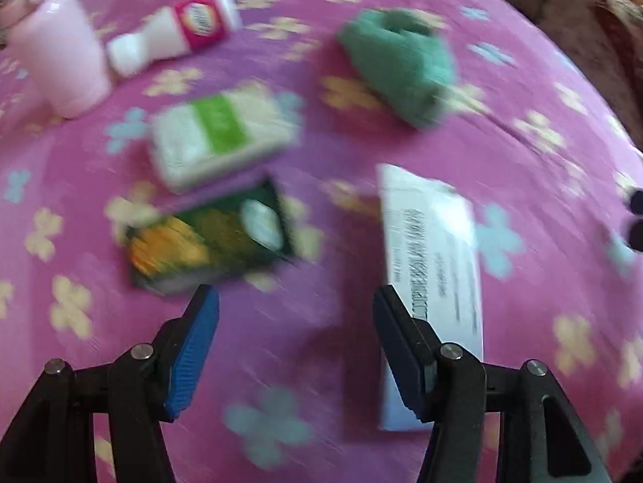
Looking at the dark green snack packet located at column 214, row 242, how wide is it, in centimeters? 4.0 centimeters
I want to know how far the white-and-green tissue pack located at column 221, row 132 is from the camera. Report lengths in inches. 6.7 inches
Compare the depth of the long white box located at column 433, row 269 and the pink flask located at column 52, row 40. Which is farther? the pink flask
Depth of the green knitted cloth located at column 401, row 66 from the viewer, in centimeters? 15.8 centimeters
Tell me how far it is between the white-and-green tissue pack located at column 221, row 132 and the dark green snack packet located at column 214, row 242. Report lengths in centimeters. 6.4 centimeters
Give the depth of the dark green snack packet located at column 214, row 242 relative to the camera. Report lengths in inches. 5.8 inches
